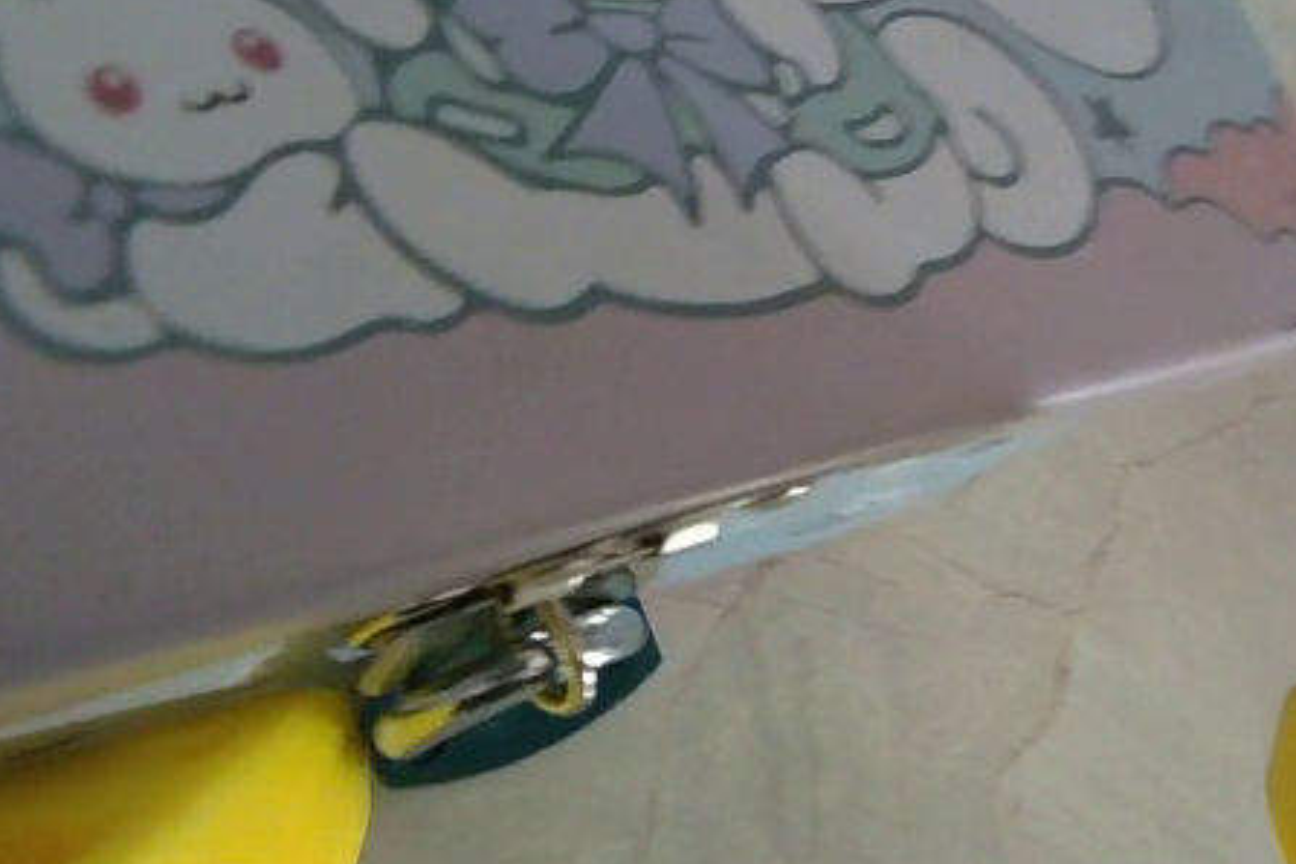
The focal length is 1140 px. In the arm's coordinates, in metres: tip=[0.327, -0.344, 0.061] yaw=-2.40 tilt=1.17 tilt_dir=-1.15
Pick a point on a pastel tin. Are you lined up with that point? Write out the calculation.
Pastel tin: pixel (624, 56)
Spot straight below the gripper: (586, 830)
Error right in the picture ≈ -0.039 m (as if seen from straight overhead; perspective puts the point's pixel right of the landing spot)
Error up in the picture ≈ 0.027 m
Picture right, in the arm's axes = (cos(yaw), sin(yaw)) = (cos(-2.40), sin(-2.40)) = (-0.737, -0.675)
Picture up, in the arm's axes = (-sin(yaw), cos(yaw)) = (0.675, -0.737)
Move = error right * picture right + error up * picture up = -0.039 * (-0.737, -0.675) + 0.027 * (0.675, -0.737) = (0.047, 0.006) m
Target = tip + move = (0.327, -0.344) + (0.047, 0.006) = (0.374, -0.338) m
Length of the move = sqrt(0.047^2 + 0.006^2) = 0.047 m
Lined up (within 0.02 m)? 0.047 >= 0.02, so no
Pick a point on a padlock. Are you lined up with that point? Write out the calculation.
Padlock: pixel (494, 682)
Spot straight below the gripper: (586, 830)
Error right in the picture ≈ -0.026 m
Error up in the picture ≈ 0.002 m
Picture right, in the arm's axes = (cos(yaw), sin(yaw)) = (cos(-2.40), sin(-2.40)) = (-0.737, -0.675)
Picture up, in the arm's axes = (-sin(yaw), cos(yaw)) = (0.675, -0.737)
Move = error right * picture right + error up * picture up = -0.026 * (-0.737, -0.675) + 0.002 * (0.675, -0.737) = (0.021, 0.016) m
Target = tip + move = (0.327, -0.344) + (0.021, 0.016) = (0.348, -0.328) m
Length of the move = sqrt(0.021^2 + 0.016^2) = 0.026 m
Lined up (within 0.02 m)? 0.026 >= 0.02, so no
